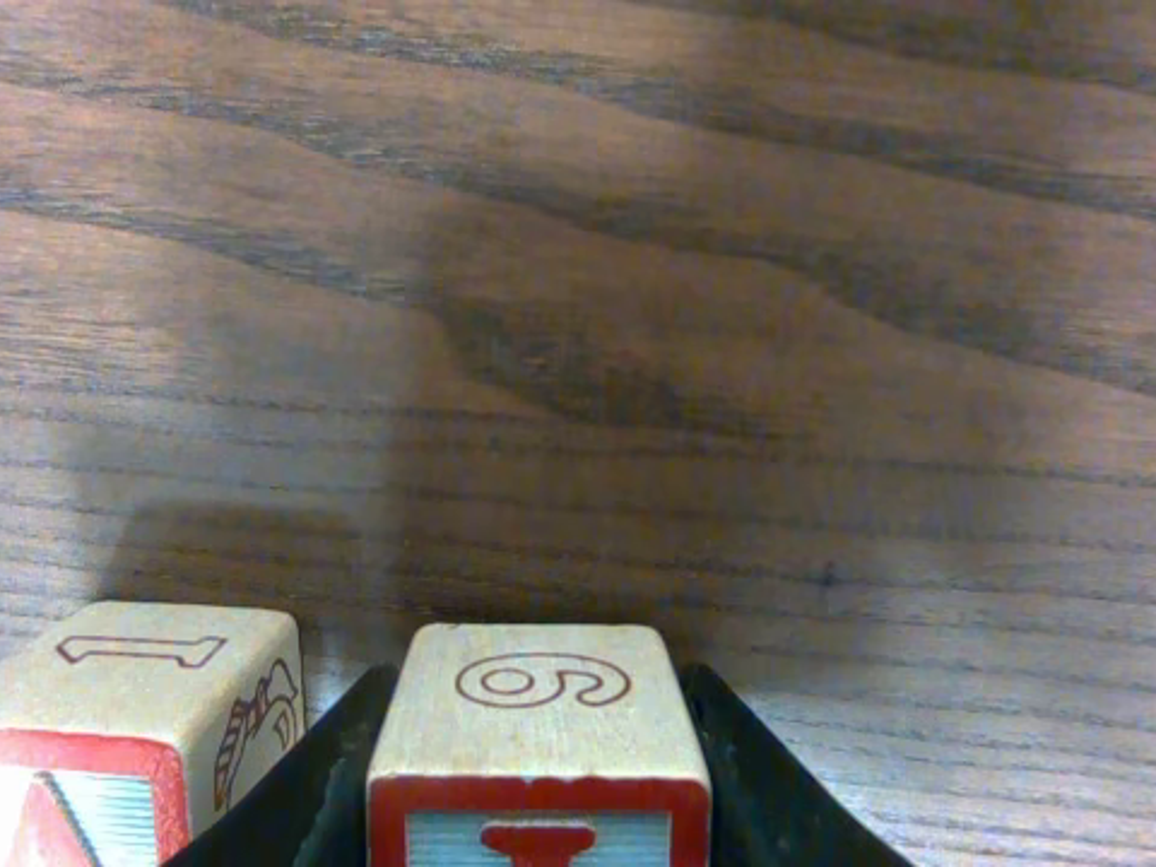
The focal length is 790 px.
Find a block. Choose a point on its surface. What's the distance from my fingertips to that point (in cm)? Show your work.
Where the fingertips would meet: pixel (518, 711), depth ≈ 9.5 cm
Block: pixel (538, 771), depth ≈ 6.6 cm
Forward = object depth - fingertip depth = 6.6 - 9.5 = -2.9 cm
Right of the fingertips ≈ 0.2 cm
Down from the fingertips ≈ -0.5 cm
Straight-line distance = √(forward² + right² + down²) = √((-2.9)² + 0.2² + (-0.5)²) = 2.9 cm
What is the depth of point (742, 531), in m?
0.095
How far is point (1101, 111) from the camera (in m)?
0.083
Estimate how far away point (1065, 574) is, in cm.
9.3
